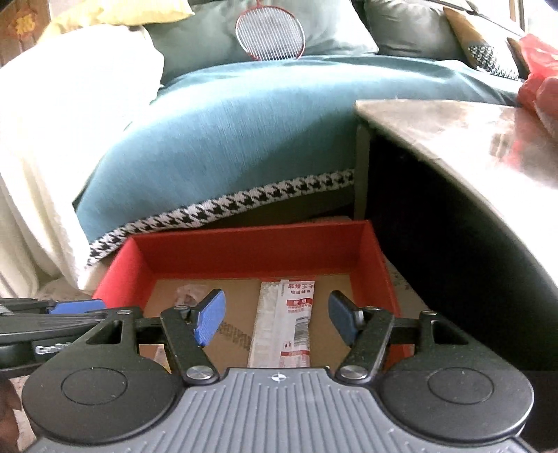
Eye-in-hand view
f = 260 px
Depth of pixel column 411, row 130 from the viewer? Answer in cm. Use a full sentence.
The camera sees pixel column 411, row 130 at a depth of 19.9 cm.
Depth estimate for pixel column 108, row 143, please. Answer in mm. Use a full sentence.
Pixel column 108, row 143 is at a depth of 315 mm.
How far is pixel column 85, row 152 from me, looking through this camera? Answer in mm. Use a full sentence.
Looking through the camera, pixel column 85, row 152 is about 265 mm away.
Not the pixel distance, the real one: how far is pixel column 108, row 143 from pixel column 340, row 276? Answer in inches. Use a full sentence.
The distance of pixel column 108, row 143 from pixel column 340, row 276 is about 14.9 in.
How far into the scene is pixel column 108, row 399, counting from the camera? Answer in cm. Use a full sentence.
From the viewpoint of this photo, pixel column 108, row 399 is 4.0 cm away.
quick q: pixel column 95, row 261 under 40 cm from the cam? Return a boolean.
True
